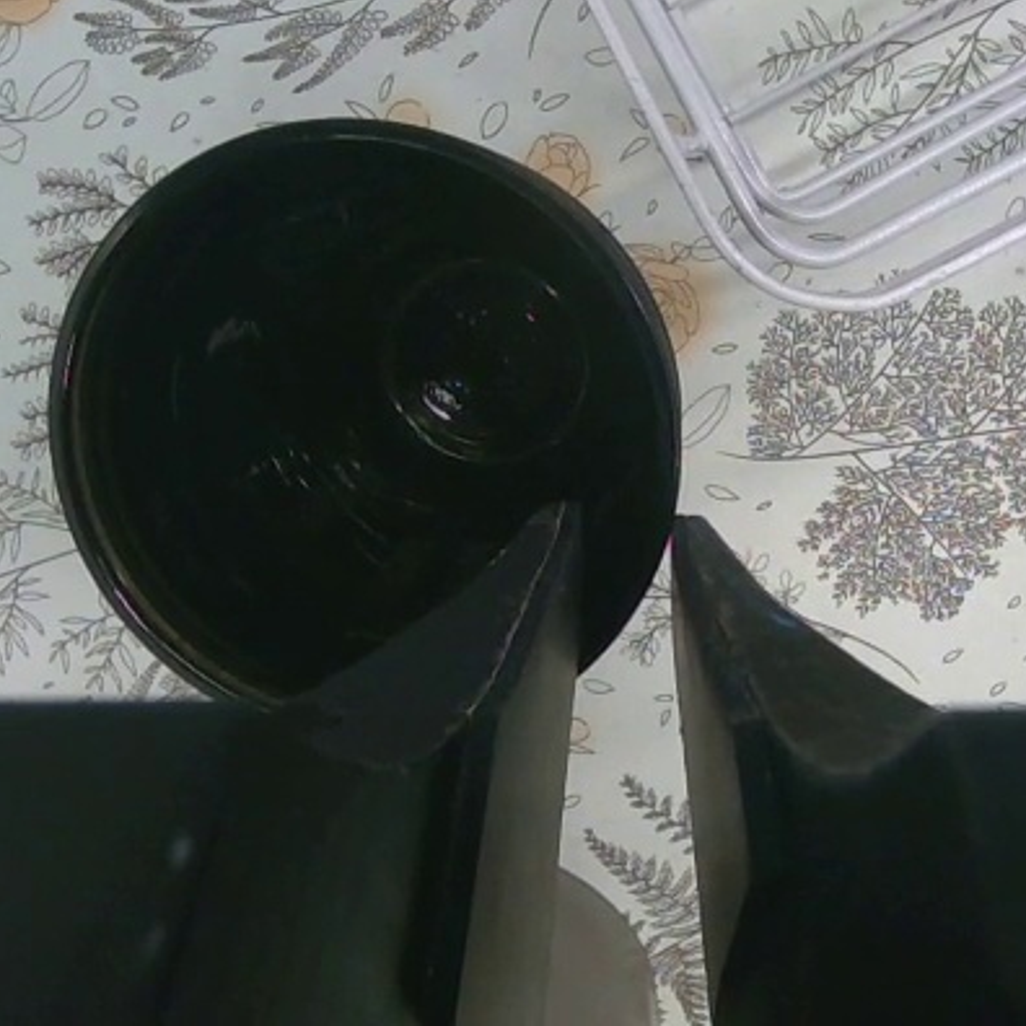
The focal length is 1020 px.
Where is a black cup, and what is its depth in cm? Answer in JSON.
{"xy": [356, 345], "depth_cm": 20.8}
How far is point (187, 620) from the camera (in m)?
0.158
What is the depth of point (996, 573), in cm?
26.3
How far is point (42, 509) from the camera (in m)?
0.270
